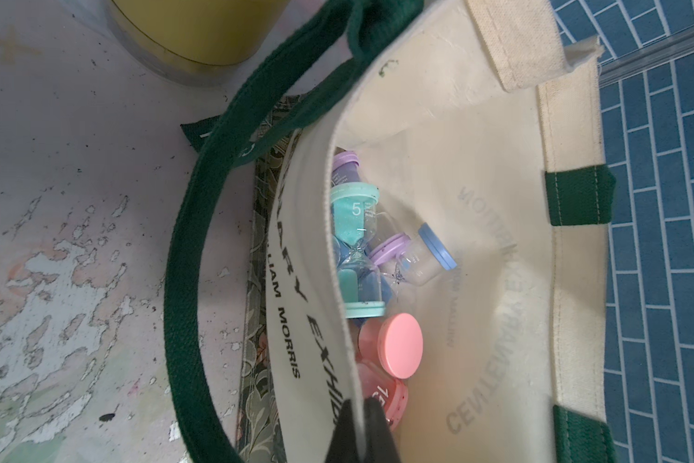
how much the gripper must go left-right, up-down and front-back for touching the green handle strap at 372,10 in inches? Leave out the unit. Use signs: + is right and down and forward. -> (+0, -4, +2)
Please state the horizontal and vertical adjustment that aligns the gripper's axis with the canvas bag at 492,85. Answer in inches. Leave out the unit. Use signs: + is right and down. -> (+3, -3)
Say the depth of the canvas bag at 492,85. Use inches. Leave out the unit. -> 7
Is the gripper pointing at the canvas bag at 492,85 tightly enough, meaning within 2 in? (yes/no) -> no
